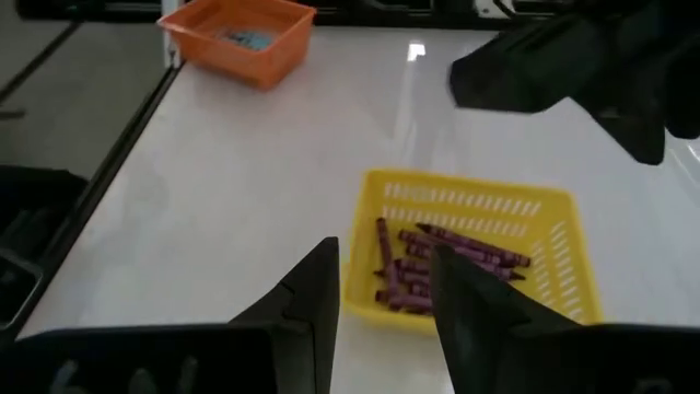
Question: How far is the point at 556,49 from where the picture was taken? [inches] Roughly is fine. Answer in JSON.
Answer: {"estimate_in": 6}

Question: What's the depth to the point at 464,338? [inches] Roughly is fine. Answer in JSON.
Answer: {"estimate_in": 3}

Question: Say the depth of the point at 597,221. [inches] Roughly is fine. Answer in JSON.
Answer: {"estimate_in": 12}

